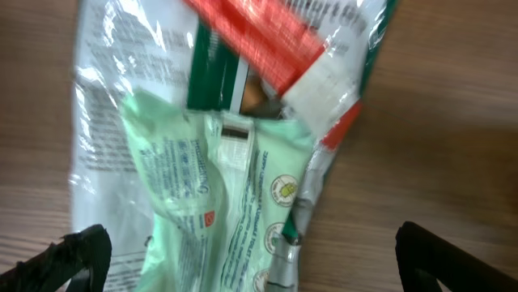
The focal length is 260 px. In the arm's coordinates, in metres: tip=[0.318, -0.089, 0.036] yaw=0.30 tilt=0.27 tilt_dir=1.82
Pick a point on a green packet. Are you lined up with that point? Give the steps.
Green packet: pixel (222, 161)
Going straight down, the gripper lands at: (257, 227)
Offset right in the image ≈ -0.014 m
Offset up in the image ≈ 0.025 m
Image right, in the arm's axes = (cos(yaw), sin(yaw)) = (cos(0.30), sin(0.30)) = (0.955, 0.296)
Image up, in the arm's axes = (-sin(yaw), cos(yaw)) = (-0.296, 0.955)
Move = offset right × image right + offset up × image up = -0.014 × (0.955, 0.296) + 0.025 × (-0.296, 0.955) = (-0.021, 0.020) m
Goal = tip + move = (0.318, -0.089) + (-0.021, 0.020) = (0.297, -0.069) m
Length of the move = √((-0.021)² + 0.020²) = 0.029 m
Lined up (within 0.02 m)? 0.029 ≥ 0.02, so no
